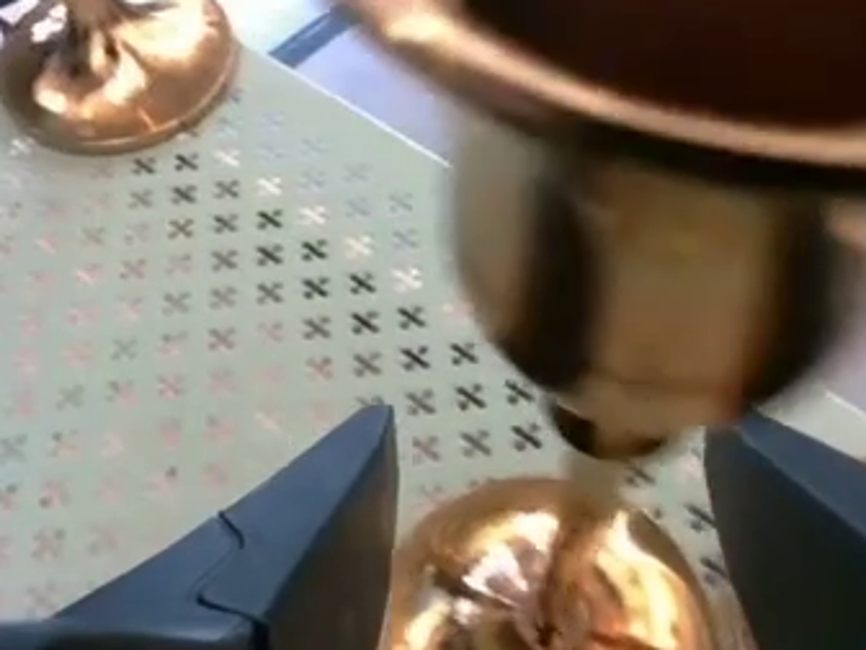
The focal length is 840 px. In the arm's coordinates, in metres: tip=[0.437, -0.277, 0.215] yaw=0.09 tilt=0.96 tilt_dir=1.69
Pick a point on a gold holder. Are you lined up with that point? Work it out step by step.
Gold holder: pixel (119, 52)
Going straight down, the gripper lands at: (561, 573)
Offset right in the image ≈ -0.115 m
Offset up in the image ≈ 0.141 m
Image right, in the arm's axes = (cos(yaw), sin(yaw)) = (cos(0.09), sin(0.09)) = (0.996, 0.090)
Image up, in the arm's axes = (-sin(yaw), cos(yaw)) = (-0.090, 0.996)
Move = offset right · image right + offset up · image up = -0.115 · (0.996, 0.090) + 0.141 · (-0.090, 0.996) = (-0.127, 0.130) m
New position = tip + move = (0.437, -0.277) + (-0.127, 0.130) = (0.310, -0.147) m
Length of the move = √((-0.127)² + 0.130²) = 0.182 m
Lined up (within 0.02 m)? 0.182 ≥ 0.02, so no
